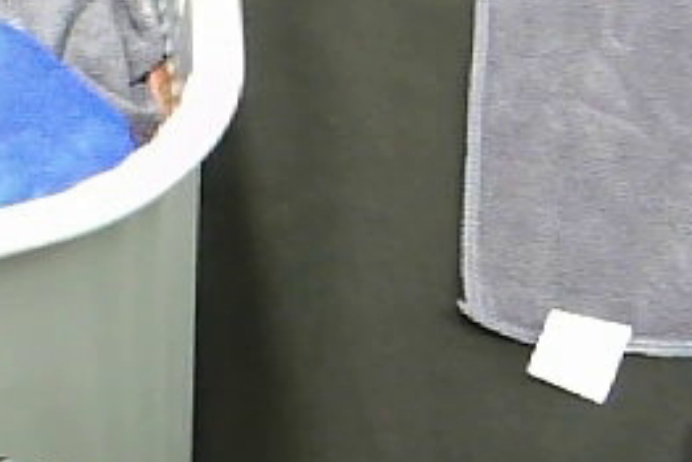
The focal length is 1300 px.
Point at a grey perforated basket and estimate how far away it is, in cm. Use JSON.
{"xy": [17, 344], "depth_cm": 25.0}
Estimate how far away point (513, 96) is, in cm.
51.6
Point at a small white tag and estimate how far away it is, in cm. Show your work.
Position in the image: (579, 347)
Opposite edges: (539, 336), (618, 366)
Size in pixels = √((618 − 539)² + (366 − 336)²) = 85 px
Real size ≈ 2.7 cm
Depth = focal length × real size / size in pixels = 1300 × 2.7 / 85 = 41.3 cm
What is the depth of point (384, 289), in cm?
45.1
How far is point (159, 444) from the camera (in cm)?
31.5
